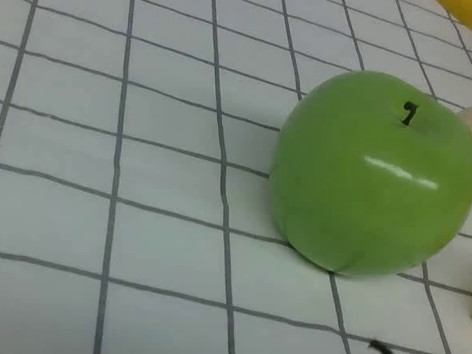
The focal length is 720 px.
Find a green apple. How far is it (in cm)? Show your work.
Location: (373, 176)
Edge pixels: (281, 133), (462, 223)
Apparent span = √((462 − 281)² + (223 − 133)²) = 202 px
Physical span ≈ 7.2 cm
Distance from the camera = focal length × physical span ÷ apparent span = 720 × 7.2 ÷ 202 = 25.7 cm
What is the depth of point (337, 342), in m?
0.257
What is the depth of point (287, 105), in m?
0.357
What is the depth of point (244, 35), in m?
0.387
